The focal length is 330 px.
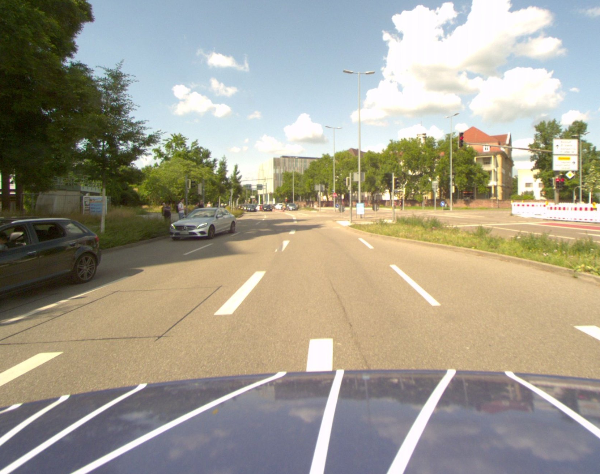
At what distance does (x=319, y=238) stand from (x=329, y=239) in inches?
22.4

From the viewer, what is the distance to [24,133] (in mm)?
16972

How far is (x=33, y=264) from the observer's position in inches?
250

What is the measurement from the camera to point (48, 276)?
6.72m

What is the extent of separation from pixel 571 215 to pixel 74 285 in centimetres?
2634

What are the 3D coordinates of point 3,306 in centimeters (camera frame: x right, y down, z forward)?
(-460, 106, 600)

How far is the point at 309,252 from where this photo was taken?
36.8 ft

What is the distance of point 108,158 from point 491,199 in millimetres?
80806

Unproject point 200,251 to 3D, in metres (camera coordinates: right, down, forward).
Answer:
(-3.50, 0.47, 12.77)

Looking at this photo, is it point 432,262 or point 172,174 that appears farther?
point 172,174

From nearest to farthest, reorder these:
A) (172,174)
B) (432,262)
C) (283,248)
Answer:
(432,262) < (283,248) < (172,174)

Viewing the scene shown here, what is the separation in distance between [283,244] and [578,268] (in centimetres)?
964

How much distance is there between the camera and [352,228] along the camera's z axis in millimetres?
18236

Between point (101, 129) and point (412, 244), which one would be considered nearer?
point (412, 244)

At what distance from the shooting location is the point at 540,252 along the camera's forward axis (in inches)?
292

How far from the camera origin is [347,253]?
10445mm

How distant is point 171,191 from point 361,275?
44.9 m

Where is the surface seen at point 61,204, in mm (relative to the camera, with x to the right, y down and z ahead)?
(-17703, -2656, 27391)

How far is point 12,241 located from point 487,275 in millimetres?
9682

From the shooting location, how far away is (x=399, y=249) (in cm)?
1065

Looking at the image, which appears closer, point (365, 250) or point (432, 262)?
point (432, 262)

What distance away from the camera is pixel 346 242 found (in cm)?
1308

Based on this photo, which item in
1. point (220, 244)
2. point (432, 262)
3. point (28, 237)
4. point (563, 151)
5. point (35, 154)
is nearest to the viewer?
point (28, 237)
